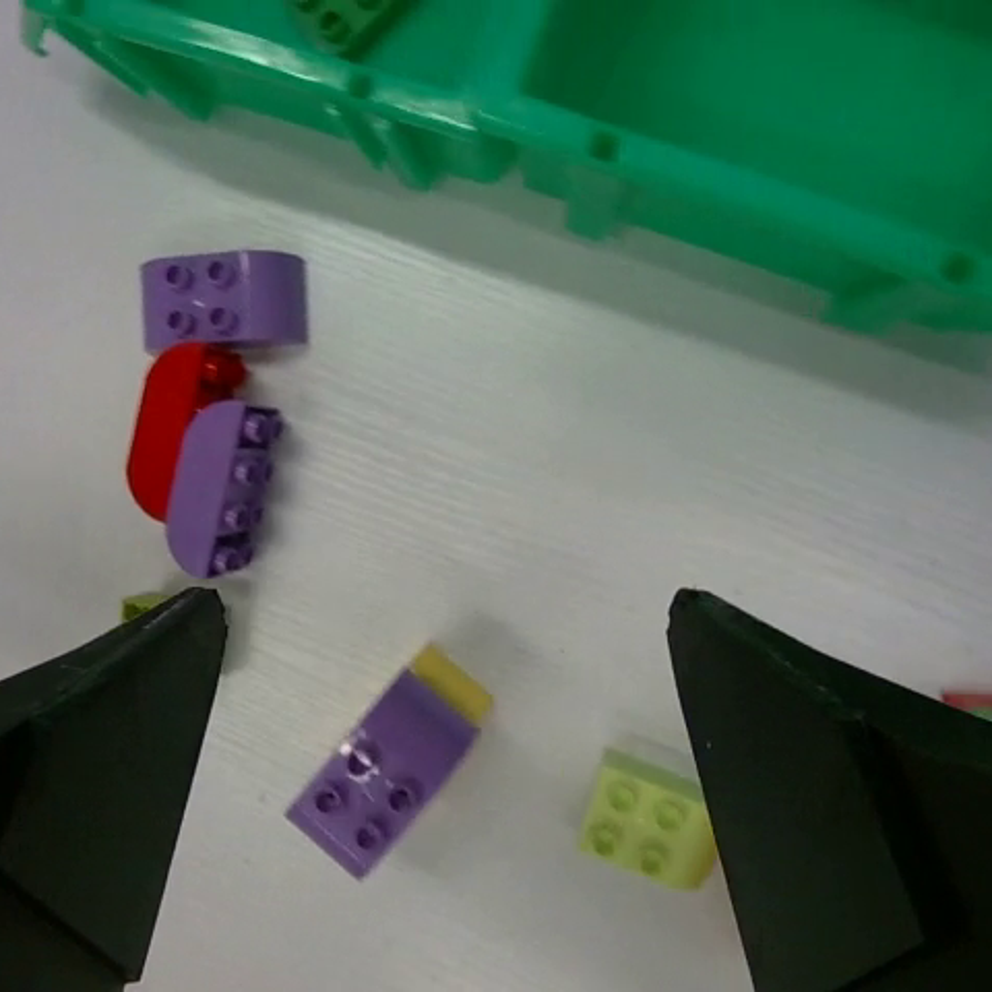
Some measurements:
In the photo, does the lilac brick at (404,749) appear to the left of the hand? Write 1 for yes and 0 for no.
1
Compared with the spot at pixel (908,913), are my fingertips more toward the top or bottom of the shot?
top
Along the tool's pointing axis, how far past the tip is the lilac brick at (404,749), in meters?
0.019m
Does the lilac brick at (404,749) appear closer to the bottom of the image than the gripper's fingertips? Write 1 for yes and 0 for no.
1
